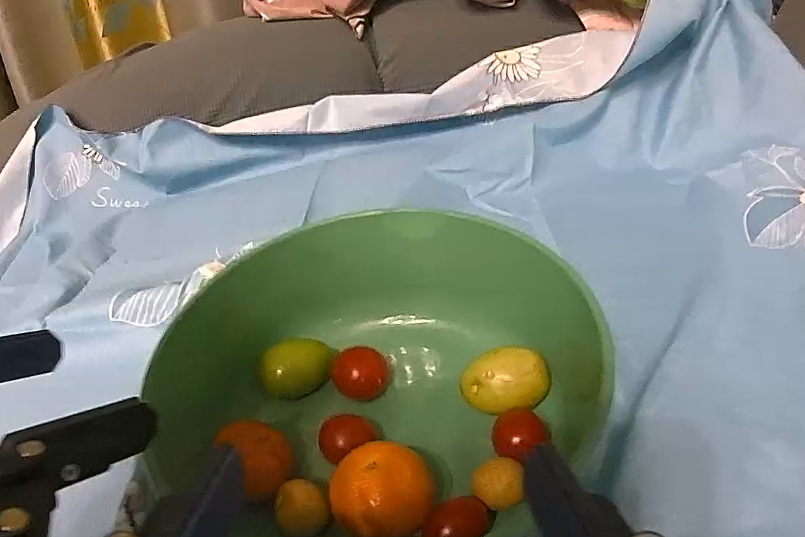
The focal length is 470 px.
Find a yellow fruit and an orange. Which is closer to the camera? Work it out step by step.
Yellow fruit: pixel (510, 377), depth ~ 22.2 cm
Orange: pixel (380, 489), depth ~ 18.0 cm
Depths: 18.0 < 22.2
Closer: orange
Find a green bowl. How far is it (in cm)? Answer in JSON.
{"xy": [427, 288], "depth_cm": 27.4}
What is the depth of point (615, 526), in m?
0.076
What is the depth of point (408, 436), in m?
0.241
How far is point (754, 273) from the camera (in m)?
0.300
